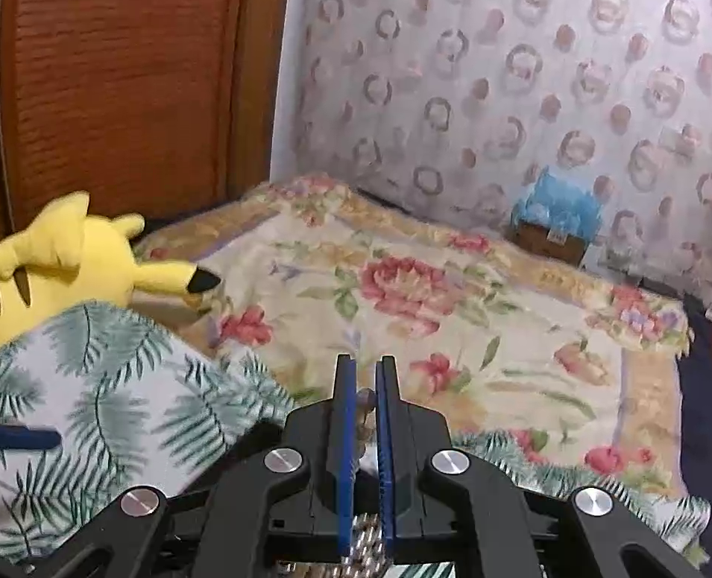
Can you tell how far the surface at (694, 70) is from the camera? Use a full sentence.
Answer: The surface at (694, 70) has a depth from the camera of 131.3 centimeters.
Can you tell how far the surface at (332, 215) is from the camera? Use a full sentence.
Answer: The surface at (332, 215) has a depth from the camera of 139.4 centimeters.
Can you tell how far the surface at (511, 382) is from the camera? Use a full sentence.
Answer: The surface at (511, 382) has a depth from the camera of 87.3 centimeters.
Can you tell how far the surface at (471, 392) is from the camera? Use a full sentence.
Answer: The surface at (471, 392) has a depth from the camera of 83.8 centimeters.
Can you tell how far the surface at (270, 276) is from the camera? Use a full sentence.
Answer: The surface at (270, 276) has a depth from the camera of 108.8 centimeters.
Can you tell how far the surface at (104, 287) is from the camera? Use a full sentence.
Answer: The surface at (104, 287) has a depth from the camera of 70.8 centimeters.
